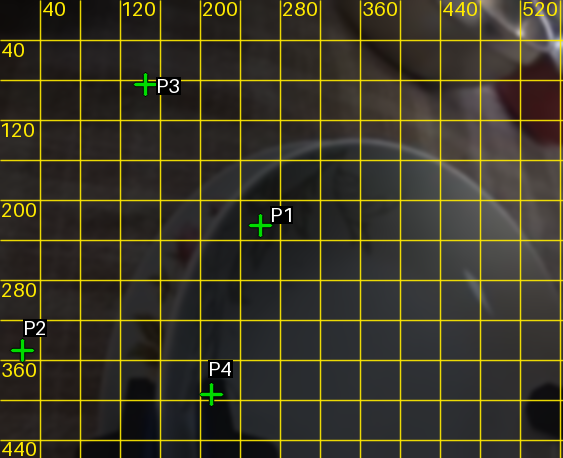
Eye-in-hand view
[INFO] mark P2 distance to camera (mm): 138
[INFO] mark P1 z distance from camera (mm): 157
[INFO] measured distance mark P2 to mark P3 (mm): 110
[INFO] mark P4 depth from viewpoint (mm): 110
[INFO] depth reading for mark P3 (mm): 196
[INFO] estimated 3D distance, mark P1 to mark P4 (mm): 60
